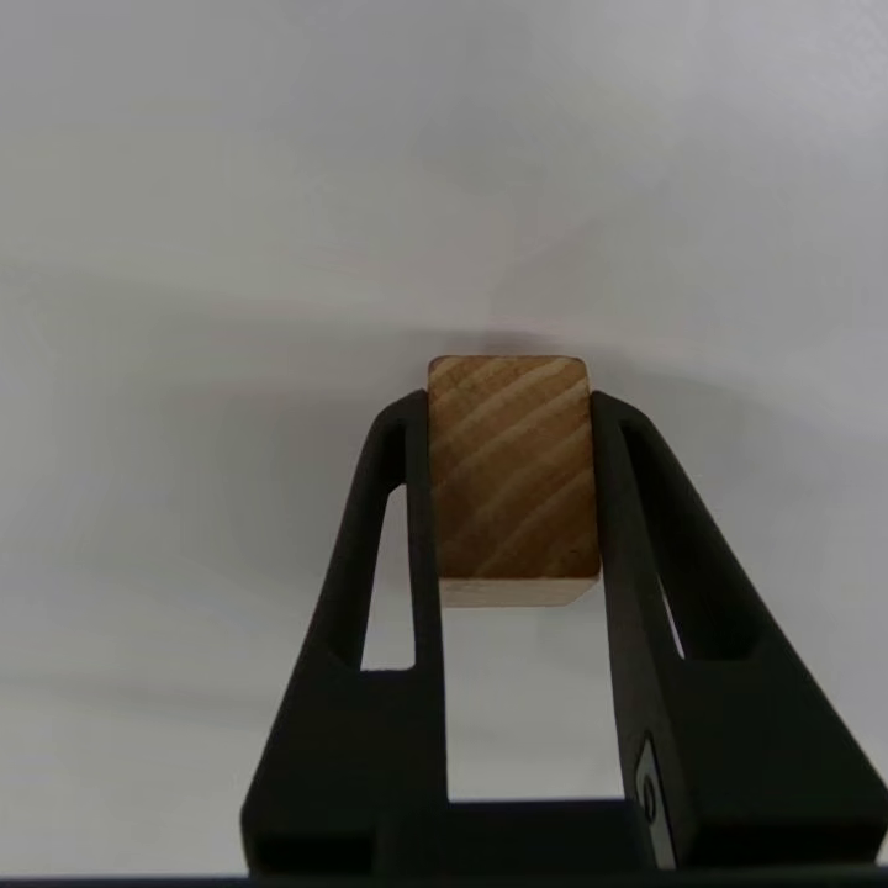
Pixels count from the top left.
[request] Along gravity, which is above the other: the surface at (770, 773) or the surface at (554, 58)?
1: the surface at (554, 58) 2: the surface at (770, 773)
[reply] 2
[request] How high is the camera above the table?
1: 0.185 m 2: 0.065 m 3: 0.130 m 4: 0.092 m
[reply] 3
